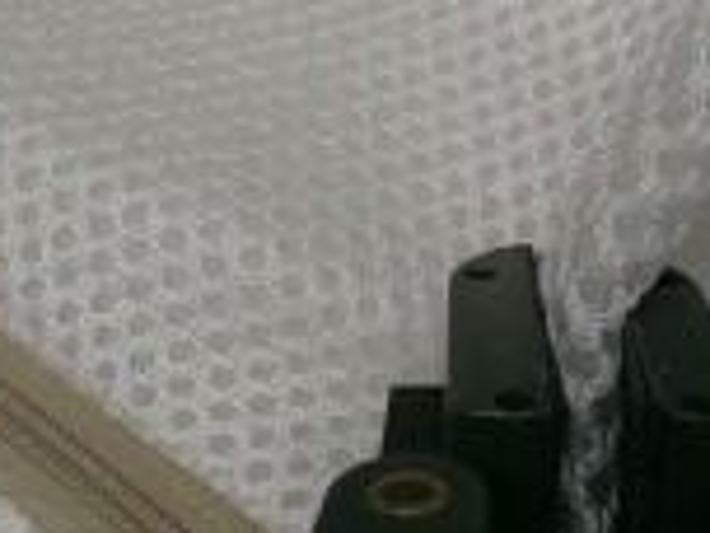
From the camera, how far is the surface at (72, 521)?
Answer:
Maybe 12 cm.
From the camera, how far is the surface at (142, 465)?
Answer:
Maybe 12 cm.
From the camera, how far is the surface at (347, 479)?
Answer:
Maybe 7 cm.
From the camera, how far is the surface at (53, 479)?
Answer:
Maybe 13 cm.
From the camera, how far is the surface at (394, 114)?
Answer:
Maybe 15 cm.
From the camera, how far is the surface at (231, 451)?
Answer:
Maybe 12 cm.
